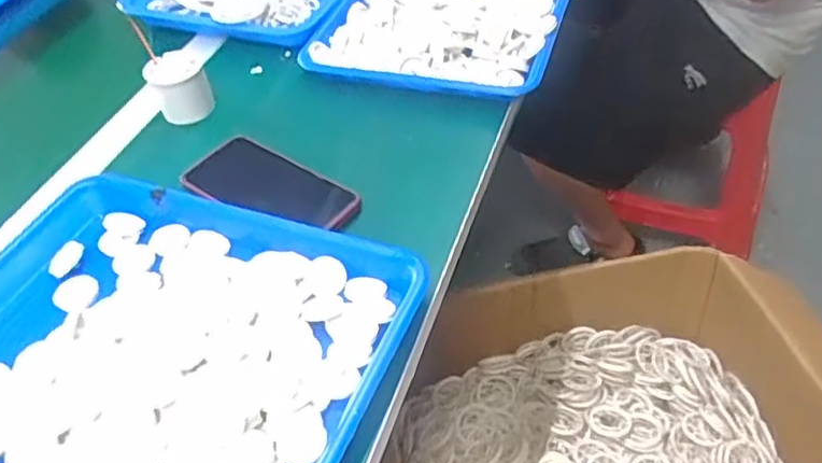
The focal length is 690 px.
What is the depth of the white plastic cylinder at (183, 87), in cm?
69.6
